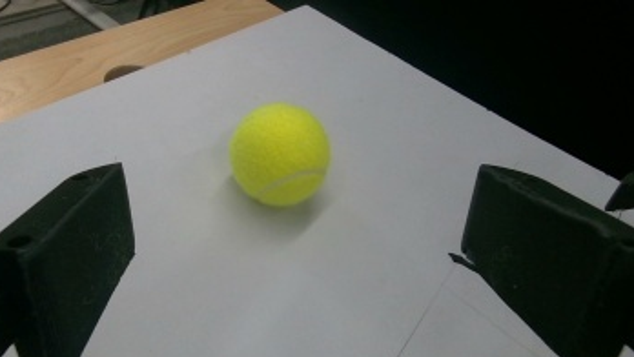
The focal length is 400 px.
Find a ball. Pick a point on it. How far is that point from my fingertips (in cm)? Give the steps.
Where the fingertips would meet: pixel (290, 201), depth ≈ 10.8 cm
Ball: pixel (279, 153), depth ≈ 23.2 cm
Ahead = object depth - fingertip depth = 23.2 - 10.8 = 12.4 cm
Right of the fingertips ≈ -0.1 cm
Down from the fingertips ≈ -3.3 cm
Straight-line distance = sqrt(ahead^2 + right^2 + down^2) = sqrt(12.4^2 + (-0.1)^2 + (-3.3)^2) = 12.8 cm
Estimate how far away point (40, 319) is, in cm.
6.6
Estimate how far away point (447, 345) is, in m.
0.238
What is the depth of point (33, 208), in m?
0.075
